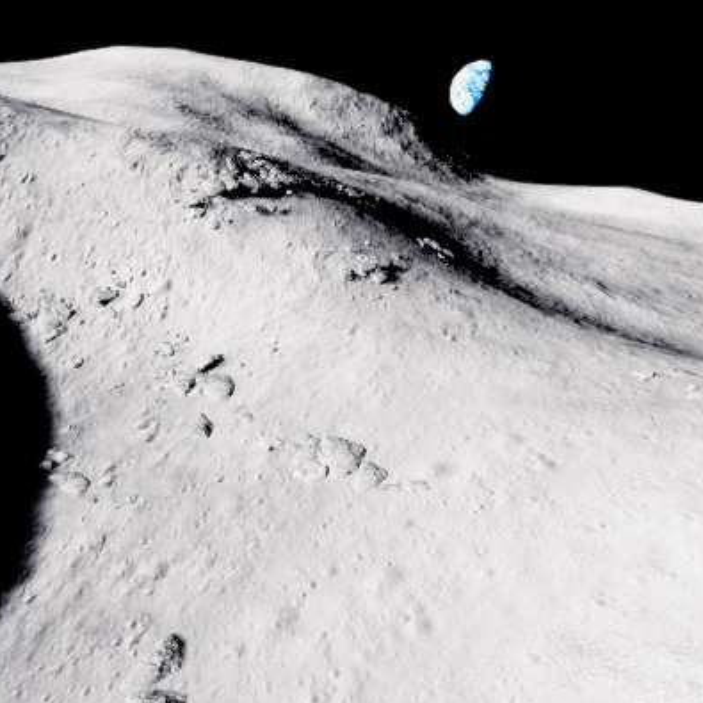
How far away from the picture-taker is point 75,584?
17826mm

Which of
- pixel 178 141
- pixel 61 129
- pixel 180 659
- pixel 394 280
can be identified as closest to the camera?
pixel 180 659

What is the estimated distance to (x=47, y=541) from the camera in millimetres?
19826

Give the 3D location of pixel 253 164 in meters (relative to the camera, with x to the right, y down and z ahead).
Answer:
(-7.79, -15.03, 47.00)

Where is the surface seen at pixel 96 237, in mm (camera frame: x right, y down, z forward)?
(-16499, -7366, 38340)

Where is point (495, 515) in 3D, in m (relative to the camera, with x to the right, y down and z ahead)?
(4.68, 5.30, 18.00)

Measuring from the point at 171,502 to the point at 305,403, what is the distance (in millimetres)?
8036

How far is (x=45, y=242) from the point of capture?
3747 cm

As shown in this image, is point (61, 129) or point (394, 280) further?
point (61, 129)

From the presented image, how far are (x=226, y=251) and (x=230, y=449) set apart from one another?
18.0m

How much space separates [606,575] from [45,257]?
36.0 m

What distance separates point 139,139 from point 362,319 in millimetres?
26035

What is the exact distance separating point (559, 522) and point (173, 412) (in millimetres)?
18533

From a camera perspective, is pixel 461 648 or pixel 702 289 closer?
pixel 461 648

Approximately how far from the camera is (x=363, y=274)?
3774 centimetres

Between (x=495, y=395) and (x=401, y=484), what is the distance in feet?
24.5

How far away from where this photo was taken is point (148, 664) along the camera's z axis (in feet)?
47.2

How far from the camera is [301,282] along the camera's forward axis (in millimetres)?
36968

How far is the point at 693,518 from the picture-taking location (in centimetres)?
1504

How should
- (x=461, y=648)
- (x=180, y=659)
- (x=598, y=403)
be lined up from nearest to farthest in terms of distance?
(x=461, y=648)
(x=180, y=659)
(x=598, y=403)

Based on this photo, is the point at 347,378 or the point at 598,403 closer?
the point at 598,403

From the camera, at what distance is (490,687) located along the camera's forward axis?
11918mm

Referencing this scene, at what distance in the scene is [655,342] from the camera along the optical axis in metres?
38.2
